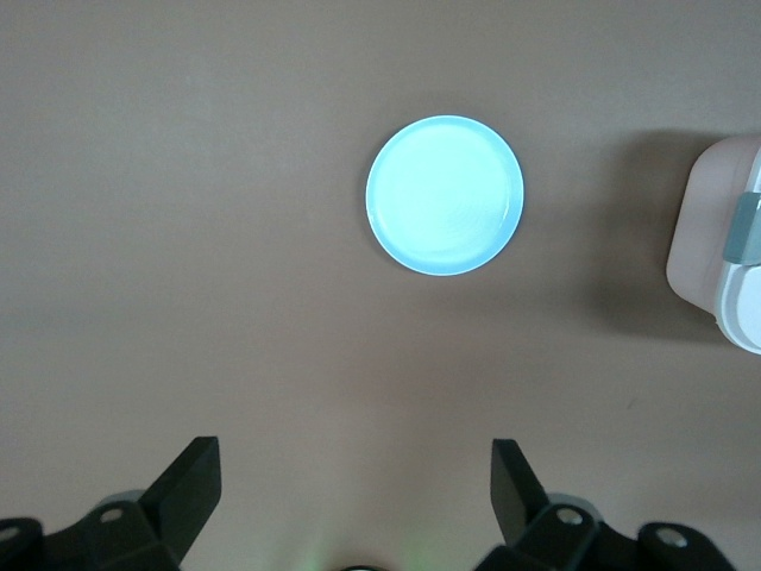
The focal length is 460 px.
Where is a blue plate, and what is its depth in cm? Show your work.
Location: (445, 181)
Endpoints: (444, 115), (444, 275)
Span in the image = 275 - 115 = 160 px
Real span ≈ 18.6 cm
Distance from the camera = focal length * real span / span in the image = 460 * 18.6 / 160 = 53.5 cm
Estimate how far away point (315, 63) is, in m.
0.527
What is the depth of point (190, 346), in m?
0.612
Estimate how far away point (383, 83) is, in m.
0.532
